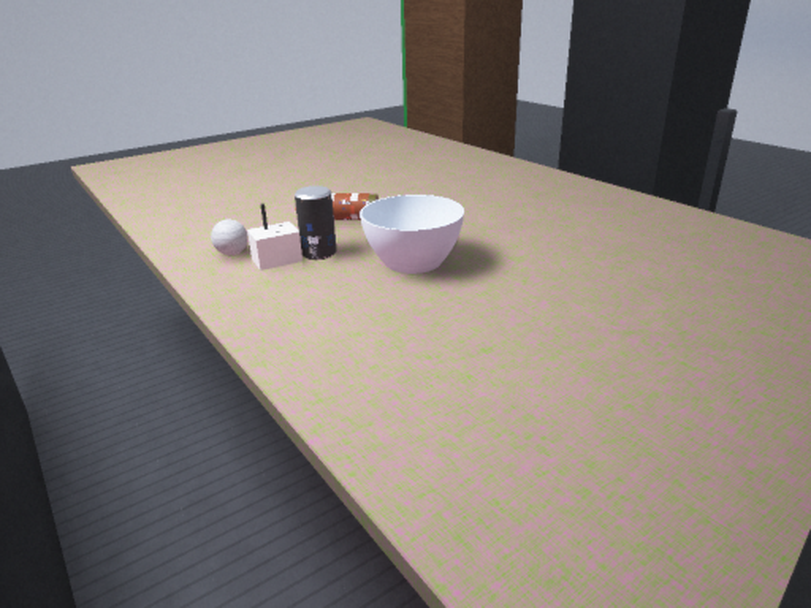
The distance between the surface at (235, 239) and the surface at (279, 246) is 3.7 in.
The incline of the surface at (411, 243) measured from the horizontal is 77 degrees.
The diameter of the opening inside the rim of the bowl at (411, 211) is 6.9 in.
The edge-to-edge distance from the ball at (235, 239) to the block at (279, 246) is 0.7 in.
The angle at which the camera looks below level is 28 degrees.
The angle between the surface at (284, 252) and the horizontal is 90 degrees.
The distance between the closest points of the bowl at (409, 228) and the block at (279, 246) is 4.6 in.
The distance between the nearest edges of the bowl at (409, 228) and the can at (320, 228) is 2.3 in.
